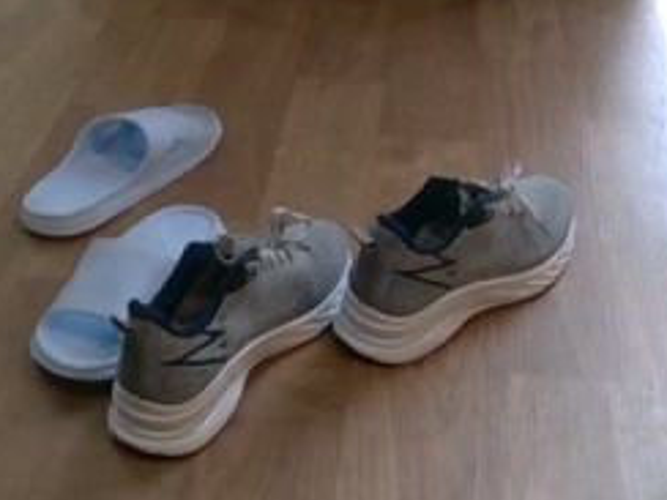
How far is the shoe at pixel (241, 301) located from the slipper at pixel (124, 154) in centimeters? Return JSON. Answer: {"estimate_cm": 32.4}
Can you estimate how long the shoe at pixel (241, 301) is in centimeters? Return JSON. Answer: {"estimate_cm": 23.6}
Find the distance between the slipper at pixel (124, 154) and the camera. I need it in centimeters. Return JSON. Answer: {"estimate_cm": 106.7}
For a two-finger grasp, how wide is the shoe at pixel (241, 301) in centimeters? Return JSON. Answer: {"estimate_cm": 9.1}
